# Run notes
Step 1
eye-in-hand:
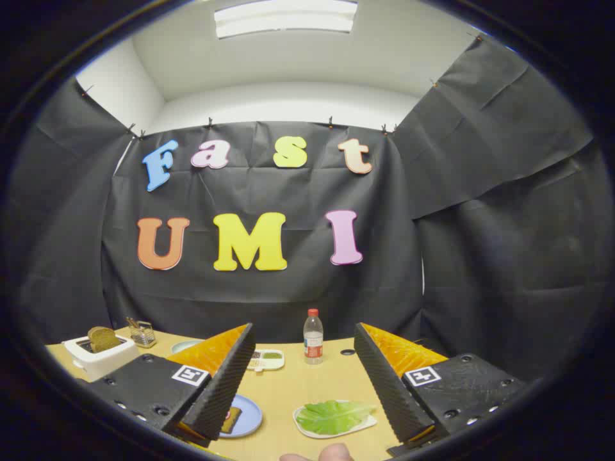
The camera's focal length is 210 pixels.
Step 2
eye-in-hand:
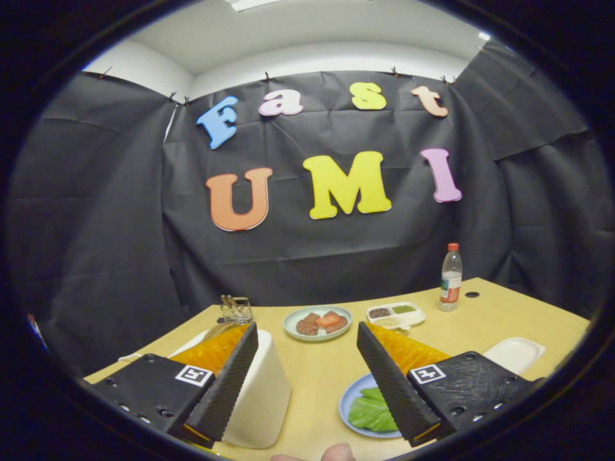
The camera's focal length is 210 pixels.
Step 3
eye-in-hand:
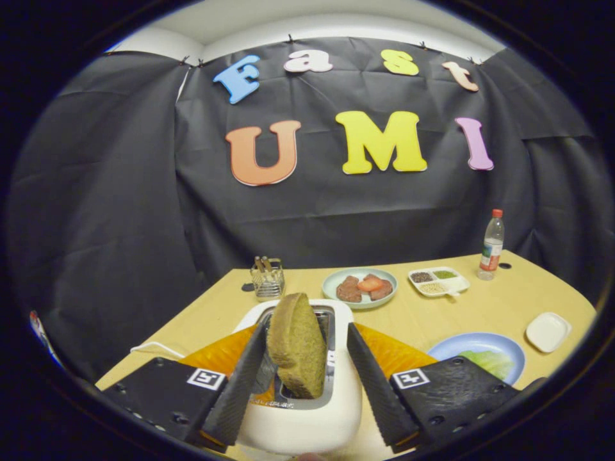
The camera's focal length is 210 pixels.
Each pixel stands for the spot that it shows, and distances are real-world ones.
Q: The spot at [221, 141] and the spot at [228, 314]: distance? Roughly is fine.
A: It comes to 76cm.
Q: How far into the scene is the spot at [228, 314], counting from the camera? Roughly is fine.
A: About 43cm.
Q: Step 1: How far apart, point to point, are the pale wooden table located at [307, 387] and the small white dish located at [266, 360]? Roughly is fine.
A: About 21cm.
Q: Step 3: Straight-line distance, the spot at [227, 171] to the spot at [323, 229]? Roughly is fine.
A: Looks like 48cm.
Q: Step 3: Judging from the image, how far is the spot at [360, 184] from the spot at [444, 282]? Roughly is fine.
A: It's about 50cm.
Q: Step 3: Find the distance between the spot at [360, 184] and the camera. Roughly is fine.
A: Around 75cm.
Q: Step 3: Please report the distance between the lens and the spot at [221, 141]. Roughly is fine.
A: It's about 75cm away.
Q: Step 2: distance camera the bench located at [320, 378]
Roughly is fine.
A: It's about 30cm away.
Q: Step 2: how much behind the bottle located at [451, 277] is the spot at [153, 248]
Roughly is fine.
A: That's about 25cm.
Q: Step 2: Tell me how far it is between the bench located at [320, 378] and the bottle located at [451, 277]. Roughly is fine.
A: About 46cm.
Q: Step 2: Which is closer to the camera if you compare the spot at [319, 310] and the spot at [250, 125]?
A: The nearer one is the spot at [319, 310].
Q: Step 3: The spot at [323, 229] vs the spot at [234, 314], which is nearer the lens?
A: The spot at [234, 314] sits closer.
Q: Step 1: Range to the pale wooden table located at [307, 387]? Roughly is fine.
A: Around 39cm.
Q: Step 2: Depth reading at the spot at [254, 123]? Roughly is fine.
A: The camera is 87cm from the spot at [254, 123].
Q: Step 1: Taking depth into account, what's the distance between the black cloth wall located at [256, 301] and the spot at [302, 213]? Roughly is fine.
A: Around 54cm.
